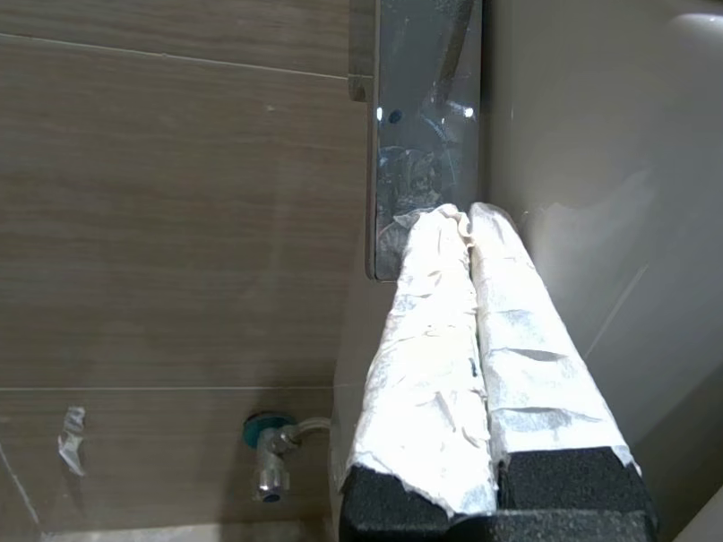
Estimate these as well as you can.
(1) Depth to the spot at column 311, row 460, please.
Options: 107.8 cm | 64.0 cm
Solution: 64.0 cm
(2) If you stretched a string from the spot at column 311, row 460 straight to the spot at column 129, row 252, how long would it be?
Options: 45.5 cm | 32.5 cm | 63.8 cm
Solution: 32.5 cm
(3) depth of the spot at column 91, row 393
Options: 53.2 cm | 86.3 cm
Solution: 53.2 cm
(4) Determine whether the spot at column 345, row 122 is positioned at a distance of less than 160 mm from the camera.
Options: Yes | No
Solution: No
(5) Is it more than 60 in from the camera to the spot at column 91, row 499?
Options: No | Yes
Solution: No
